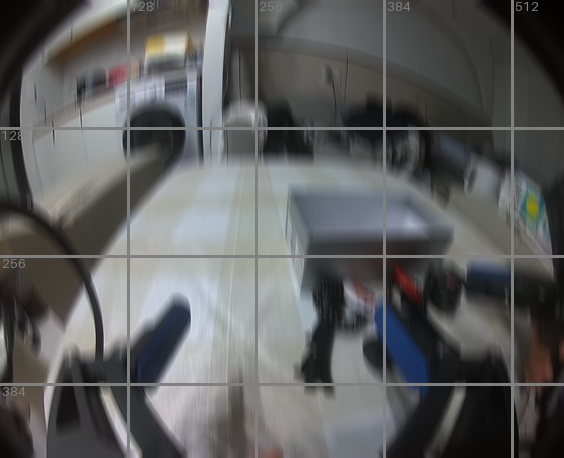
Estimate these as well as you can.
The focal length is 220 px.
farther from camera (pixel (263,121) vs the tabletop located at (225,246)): Pixel (263,121).
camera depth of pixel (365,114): 121 cm.
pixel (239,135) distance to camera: 103 cm.
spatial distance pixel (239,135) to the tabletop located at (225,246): 97 cm.
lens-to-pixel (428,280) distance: 18 cm.
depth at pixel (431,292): 18 cm.
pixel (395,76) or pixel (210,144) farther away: Pixel (395,76).
